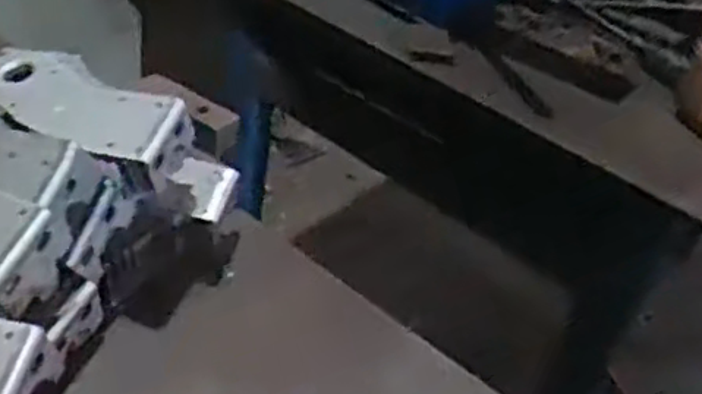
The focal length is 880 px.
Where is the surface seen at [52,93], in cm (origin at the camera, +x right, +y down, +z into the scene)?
(-21.4, -7.4, 60.9)

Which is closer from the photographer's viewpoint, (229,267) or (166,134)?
(166,134)

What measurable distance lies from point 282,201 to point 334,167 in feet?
0.506

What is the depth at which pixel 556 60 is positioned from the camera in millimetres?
1028

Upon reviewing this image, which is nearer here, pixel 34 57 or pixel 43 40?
pixel 34 57

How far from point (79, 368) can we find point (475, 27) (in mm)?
647

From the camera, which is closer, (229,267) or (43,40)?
(229,267)

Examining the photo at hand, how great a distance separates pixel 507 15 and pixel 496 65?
0.195 ft

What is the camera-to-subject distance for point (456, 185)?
1249mm

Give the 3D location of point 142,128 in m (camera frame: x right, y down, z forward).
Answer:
(-0.141, -0.047, 0.584)

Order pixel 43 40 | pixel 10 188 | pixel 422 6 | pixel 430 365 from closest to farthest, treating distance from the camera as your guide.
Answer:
1. pixel 10 188
2. pixel 430 365
3. pixel 422 6
4. pixel 43 40

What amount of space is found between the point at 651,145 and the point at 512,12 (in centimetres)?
22.2

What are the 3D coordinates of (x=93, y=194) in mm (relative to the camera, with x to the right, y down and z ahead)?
(-175, -2, 582)

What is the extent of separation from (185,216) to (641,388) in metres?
1.014

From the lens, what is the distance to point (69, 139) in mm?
573

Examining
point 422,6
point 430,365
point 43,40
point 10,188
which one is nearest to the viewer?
point 10,188

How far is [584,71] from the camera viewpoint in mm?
1021

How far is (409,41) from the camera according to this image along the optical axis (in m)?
1.103

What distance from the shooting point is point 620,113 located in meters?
1.028

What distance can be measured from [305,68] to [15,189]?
3.001ft

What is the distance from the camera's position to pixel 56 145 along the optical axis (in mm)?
559

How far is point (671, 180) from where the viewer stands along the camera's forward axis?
1053 millimetres

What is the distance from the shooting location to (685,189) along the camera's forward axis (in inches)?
41.21
